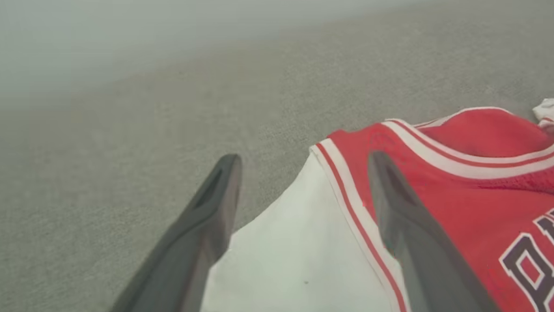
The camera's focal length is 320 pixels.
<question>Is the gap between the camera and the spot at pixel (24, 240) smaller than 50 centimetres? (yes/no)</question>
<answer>Yes.</answer>
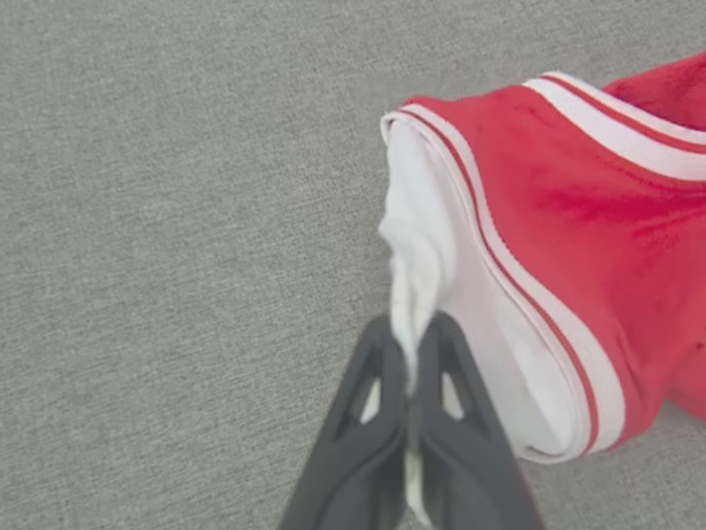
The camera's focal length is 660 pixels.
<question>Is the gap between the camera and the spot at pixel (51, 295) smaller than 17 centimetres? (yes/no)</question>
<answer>No.</answer>
